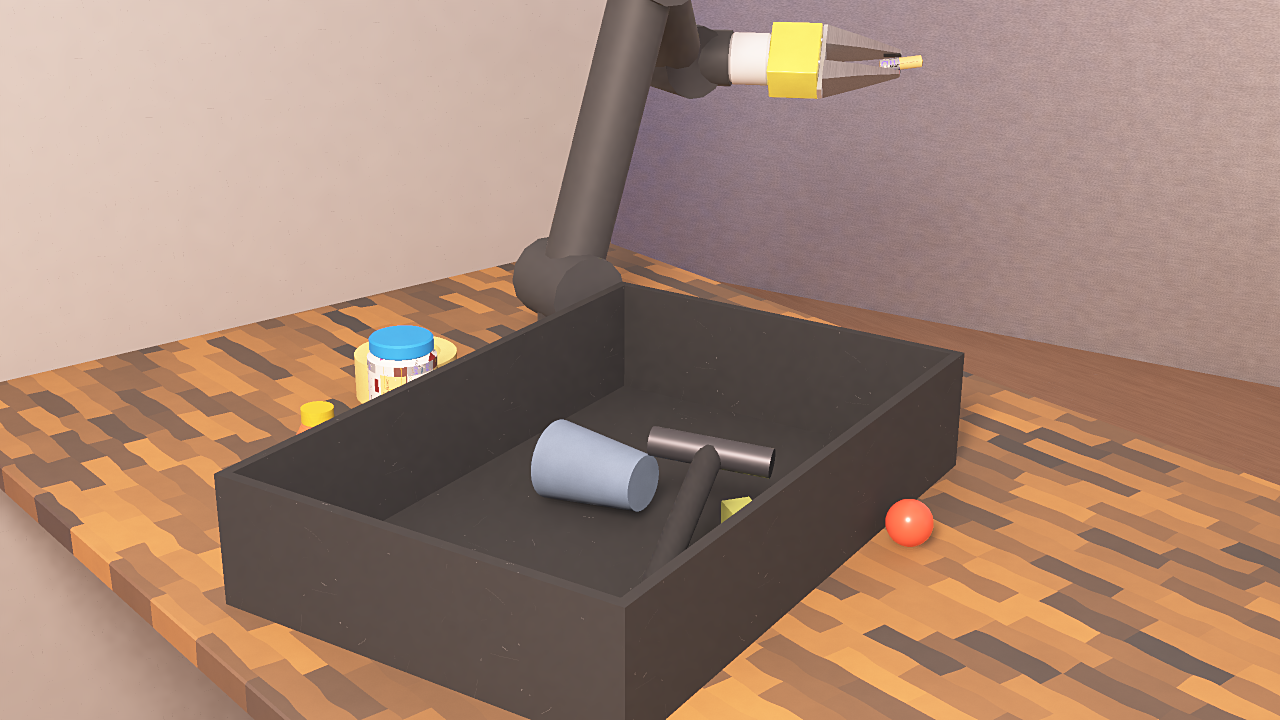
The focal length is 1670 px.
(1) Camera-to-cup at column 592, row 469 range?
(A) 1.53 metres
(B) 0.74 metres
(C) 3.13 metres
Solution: A
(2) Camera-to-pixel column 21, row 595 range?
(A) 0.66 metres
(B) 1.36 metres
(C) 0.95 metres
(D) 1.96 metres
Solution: D
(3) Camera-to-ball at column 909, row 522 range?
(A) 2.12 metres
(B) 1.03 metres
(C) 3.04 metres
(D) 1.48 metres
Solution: D
